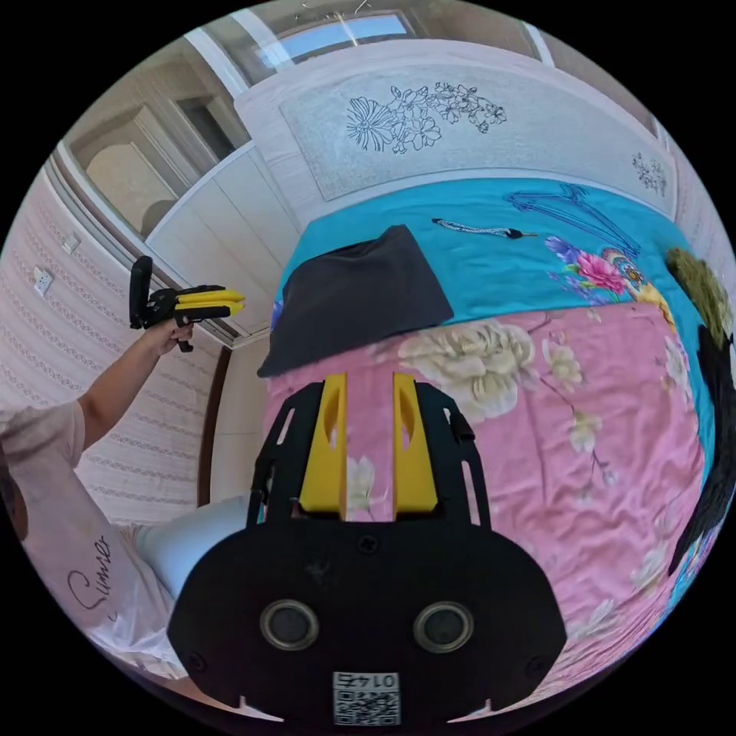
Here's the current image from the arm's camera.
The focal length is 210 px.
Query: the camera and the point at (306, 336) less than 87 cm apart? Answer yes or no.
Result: Yes
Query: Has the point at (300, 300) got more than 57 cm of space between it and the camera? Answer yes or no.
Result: No
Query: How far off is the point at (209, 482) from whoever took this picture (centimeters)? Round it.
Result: I'd estimate 100 cm.
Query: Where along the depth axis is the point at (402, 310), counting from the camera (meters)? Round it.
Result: It's 0.32 m away.
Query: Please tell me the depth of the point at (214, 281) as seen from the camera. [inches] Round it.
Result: 35 in from the camera.
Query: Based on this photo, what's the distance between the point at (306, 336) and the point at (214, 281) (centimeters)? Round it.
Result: It comes to 99 cm.
